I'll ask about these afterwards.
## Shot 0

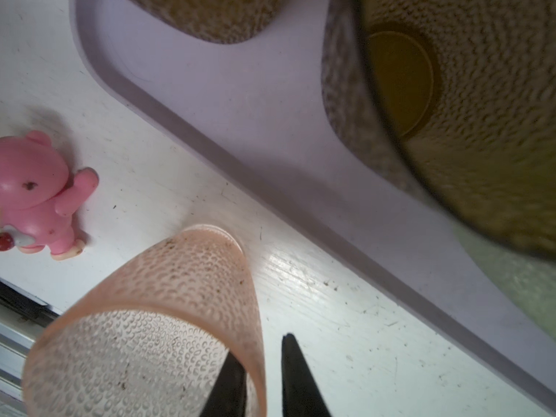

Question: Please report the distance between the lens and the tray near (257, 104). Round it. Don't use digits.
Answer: Twelve centimetres.

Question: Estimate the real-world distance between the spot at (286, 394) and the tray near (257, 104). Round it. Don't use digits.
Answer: Eleven centimetres.

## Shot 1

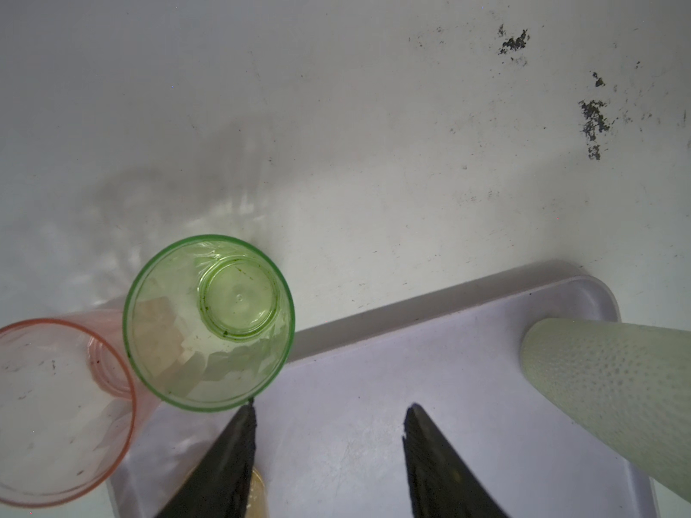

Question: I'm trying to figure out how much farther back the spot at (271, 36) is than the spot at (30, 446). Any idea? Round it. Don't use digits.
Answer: Seven centimetres.

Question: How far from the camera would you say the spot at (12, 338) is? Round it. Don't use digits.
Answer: Twelve centimetres.

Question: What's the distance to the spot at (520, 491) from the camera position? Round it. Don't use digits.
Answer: Twenty-four centimetres.

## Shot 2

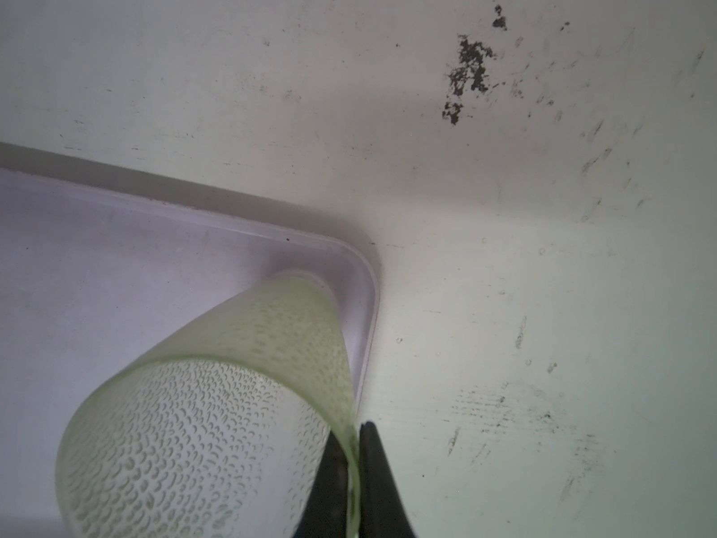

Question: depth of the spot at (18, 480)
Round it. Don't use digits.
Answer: Nineteen centimetres.

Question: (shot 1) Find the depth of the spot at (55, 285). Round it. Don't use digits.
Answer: Eighteen centimetres.

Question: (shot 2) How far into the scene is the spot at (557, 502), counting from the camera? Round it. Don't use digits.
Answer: Twenty-three centimetres.

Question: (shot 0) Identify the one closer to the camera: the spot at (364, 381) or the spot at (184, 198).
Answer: The spot at (184, 198).

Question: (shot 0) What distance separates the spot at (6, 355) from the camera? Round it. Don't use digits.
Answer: Seventeen centimetres.

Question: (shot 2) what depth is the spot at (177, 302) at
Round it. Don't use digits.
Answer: Eighteen centimetres.

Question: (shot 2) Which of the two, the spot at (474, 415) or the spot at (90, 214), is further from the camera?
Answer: The spot at (474, 415).

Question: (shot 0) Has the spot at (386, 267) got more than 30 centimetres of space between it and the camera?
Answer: No.

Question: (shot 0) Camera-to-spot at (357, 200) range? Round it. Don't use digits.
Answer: Thirteen centimetres.

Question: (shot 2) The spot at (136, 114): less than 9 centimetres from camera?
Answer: No.

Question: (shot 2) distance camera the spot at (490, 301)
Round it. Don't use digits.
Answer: Twenty centimetres.

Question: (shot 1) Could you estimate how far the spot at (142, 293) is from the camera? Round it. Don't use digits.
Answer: Thirteen centimetres.

